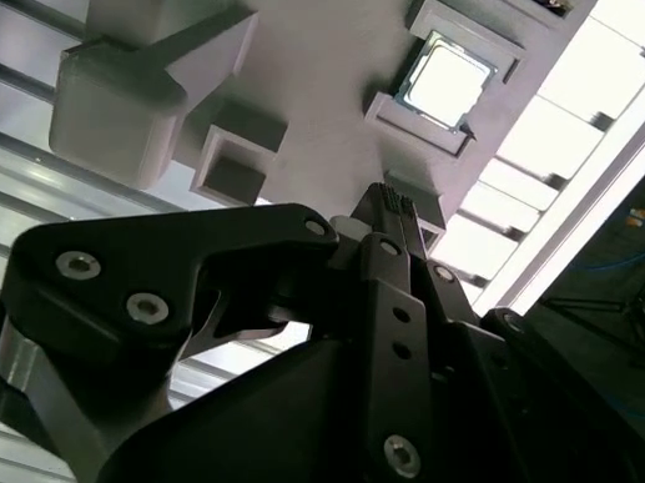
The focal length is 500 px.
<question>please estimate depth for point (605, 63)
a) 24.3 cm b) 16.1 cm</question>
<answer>a</answer>
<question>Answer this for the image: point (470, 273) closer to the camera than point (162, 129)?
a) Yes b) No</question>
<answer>b</answer>
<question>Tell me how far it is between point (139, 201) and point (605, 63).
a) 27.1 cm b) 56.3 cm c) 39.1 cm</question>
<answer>a</answer>
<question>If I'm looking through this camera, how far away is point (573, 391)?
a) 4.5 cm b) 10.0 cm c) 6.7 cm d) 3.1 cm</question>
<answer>b</answer>
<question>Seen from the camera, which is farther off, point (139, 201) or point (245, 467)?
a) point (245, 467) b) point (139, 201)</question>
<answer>b</answer>
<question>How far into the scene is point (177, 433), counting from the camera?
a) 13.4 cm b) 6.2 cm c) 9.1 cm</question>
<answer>b</answer>
